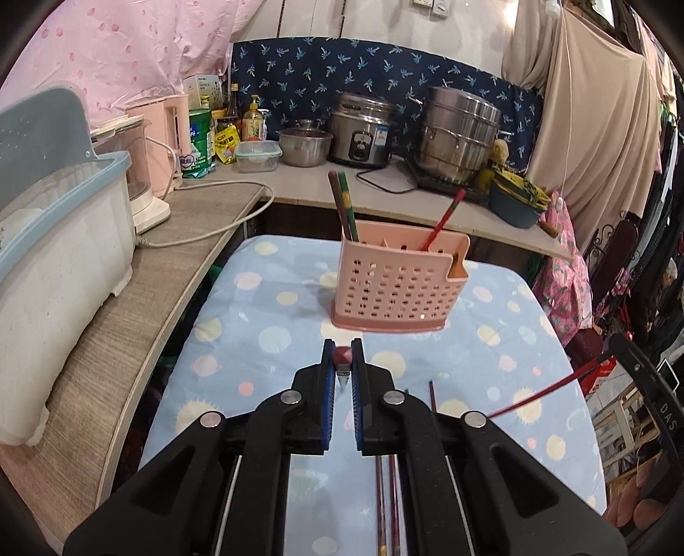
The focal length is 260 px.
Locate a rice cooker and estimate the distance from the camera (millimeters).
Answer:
[364, 133], 780 millimeters

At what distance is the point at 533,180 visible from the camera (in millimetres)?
941

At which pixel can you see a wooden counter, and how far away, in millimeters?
[141,300], 280 millimeters

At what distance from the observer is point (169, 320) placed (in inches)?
10.61

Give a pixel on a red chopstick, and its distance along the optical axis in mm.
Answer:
(445,218), 343 mm

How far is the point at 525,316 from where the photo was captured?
0.450 meters

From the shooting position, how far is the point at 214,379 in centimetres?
28.6

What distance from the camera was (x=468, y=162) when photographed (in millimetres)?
734

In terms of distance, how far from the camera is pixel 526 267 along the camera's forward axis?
0.875m

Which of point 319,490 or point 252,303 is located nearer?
point 319,490

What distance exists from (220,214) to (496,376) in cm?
56.9

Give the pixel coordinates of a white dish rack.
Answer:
(56, 274)

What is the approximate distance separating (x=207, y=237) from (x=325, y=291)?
0.225m

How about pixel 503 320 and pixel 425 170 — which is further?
pixel 425 170

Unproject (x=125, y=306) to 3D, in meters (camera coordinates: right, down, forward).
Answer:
(-0.296, 0.040, 0.264)

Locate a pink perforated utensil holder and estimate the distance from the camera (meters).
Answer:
[396, 285], 0.332 meters

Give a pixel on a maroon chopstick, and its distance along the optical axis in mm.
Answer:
(343, 355), 115 mm

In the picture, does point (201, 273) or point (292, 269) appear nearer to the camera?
point (201, 273)

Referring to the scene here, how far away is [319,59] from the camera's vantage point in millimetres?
813

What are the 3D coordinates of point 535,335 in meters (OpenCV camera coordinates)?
(0.381, 0.114, 0.410)

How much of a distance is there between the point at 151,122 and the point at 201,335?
0.474 m

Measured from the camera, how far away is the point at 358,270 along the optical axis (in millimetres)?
322

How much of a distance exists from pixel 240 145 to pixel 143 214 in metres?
0.477
